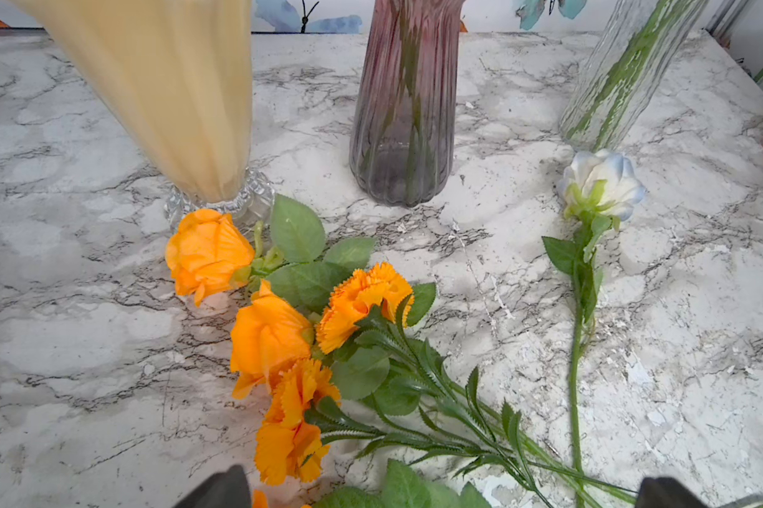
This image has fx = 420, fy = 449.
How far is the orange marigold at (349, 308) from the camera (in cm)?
28.6
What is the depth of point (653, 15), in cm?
38.7
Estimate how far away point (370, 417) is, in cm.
31.0
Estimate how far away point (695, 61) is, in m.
0.681
